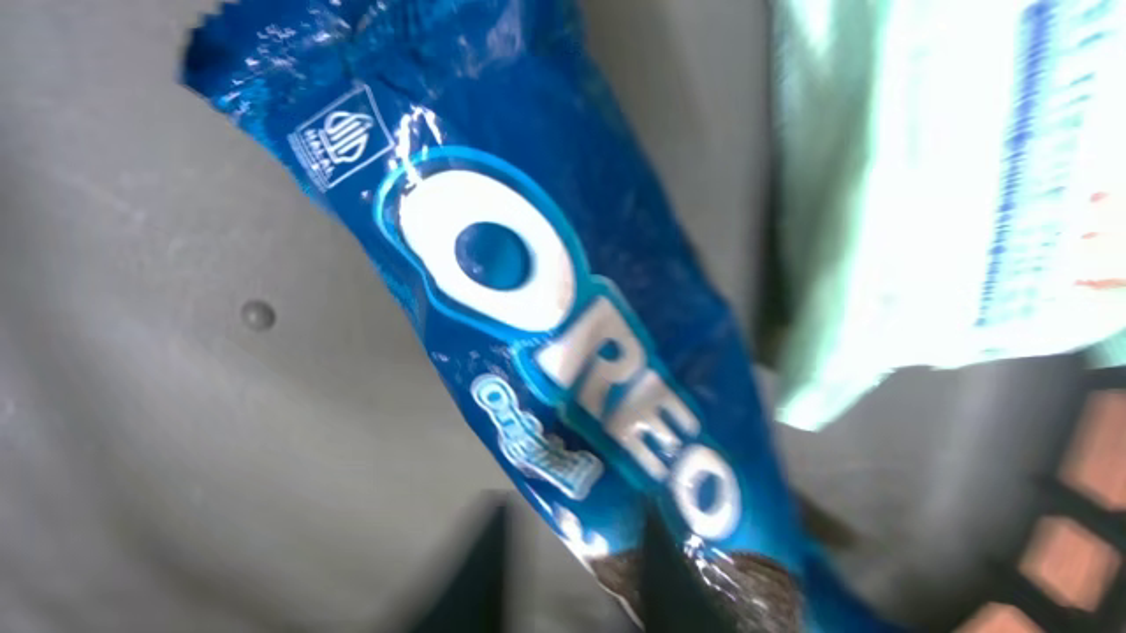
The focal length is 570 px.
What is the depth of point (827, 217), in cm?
9.5
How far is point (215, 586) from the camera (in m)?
0.143
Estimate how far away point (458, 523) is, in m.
0.141
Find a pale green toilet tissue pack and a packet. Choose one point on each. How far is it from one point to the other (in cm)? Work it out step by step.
Pale green toilet tissue pack: at (952, 97), depth ≈ 8.1 cm
Packet: at (428, 106), depth ≈ 7.2 cm
Gap in the image plane ≈ 7.3 cm
Depth gap = 8.1 - 7.2 = 0.9 cm
Distance = sqrt(gap in the image plane^2 + depth gap^2) = sqrt(7.3^2 + 0.9^2) = 7.4 cm
